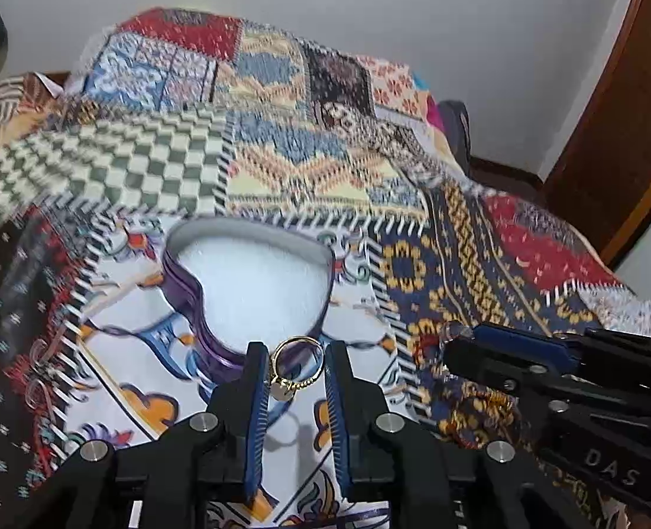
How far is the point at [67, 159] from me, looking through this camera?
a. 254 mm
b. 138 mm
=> a
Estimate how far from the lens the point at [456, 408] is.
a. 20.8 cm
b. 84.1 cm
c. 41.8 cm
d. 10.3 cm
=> a
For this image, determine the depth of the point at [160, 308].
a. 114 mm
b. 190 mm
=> b
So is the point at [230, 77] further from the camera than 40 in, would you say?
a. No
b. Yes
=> a
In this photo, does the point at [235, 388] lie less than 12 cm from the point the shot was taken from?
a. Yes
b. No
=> a
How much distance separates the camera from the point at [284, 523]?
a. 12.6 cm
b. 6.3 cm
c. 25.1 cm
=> a
